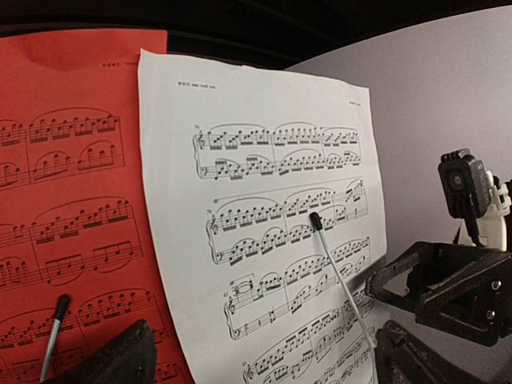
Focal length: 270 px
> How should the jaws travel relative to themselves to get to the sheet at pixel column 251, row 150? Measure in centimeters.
0.9 centimeters to the left, 4.8 centimeters up, 9.7 centimeters forward
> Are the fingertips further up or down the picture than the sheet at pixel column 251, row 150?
down
